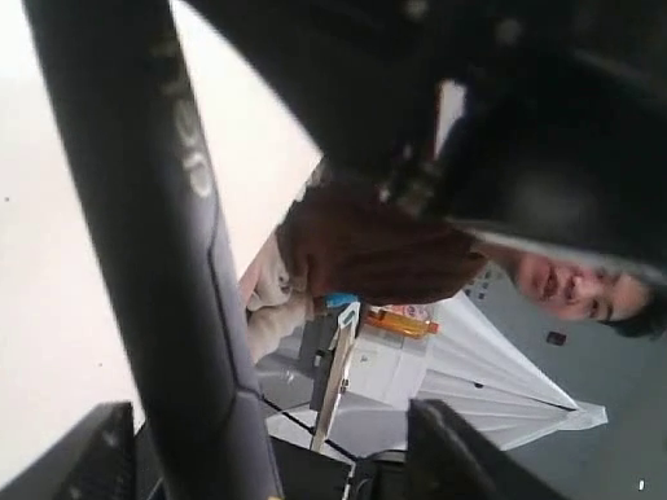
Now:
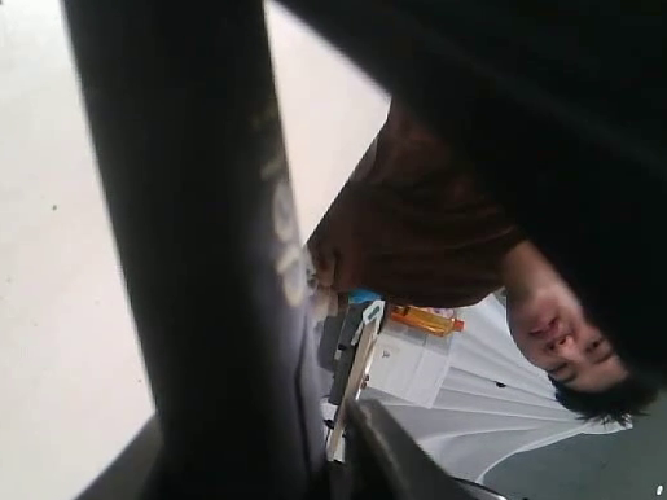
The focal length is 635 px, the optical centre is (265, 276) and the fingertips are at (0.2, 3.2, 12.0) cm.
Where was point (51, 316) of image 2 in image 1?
[8, 296]
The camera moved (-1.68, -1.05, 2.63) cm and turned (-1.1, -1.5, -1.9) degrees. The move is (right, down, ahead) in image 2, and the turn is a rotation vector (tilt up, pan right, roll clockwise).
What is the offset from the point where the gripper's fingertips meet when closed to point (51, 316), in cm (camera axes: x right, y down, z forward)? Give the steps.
Match in image 1: (8, 296)
Lens distortion: small
With the camera's turn undone = (8, 296) rotated by (1.1, 1.5, 1.9) degrees = (27, 275)
Disparity in y = 275 - 316 = -41 px
Pixels from centre = 275 - 276 = -1 px
Depth = (focal length × move down - pixels from centre × move ahead) / disparity = (635 × (-1.05) - (-1) × 2.63) / (-41) = (-666.75 - (-2.63)) / (-41) = -664.12 / (-41) = 16.2 cm
Right of the camera = (x - centre x) × depth / focal length = (51 - 265) × 16.2 / 635 = -5.5 cm
Down from the camera = (y - centre y) × depth / focal length = (316 - 276) × 16.2 / 635 = 1.0 cm
From the fingertips = (right, down, depth) - fingertips = (-5.5, 1.0, 16.2) - (0.2, 3.2, 12.0) = (-5.7, -2.2, 4.2) cm
Between the fingers? no
